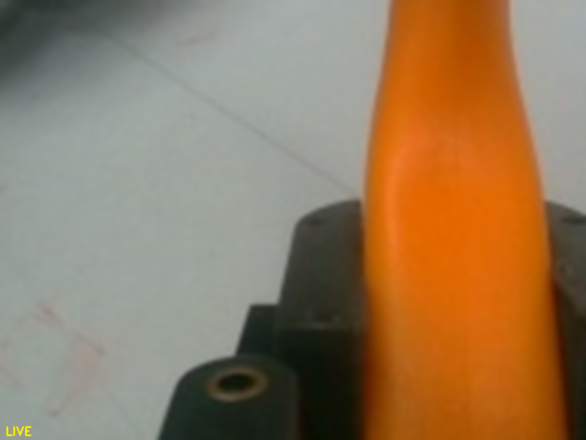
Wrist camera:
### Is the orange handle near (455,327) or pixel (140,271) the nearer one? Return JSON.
{"answer": "orange handle near (455,327)"}

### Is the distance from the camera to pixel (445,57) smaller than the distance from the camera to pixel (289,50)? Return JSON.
{"answer": true}

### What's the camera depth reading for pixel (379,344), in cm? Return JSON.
{"answer_cm": 8.2}

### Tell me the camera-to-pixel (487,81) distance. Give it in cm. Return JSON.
{"answer_cm": 9.6}

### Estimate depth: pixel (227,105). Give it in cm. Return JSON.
{"answer_cm": 28.2}

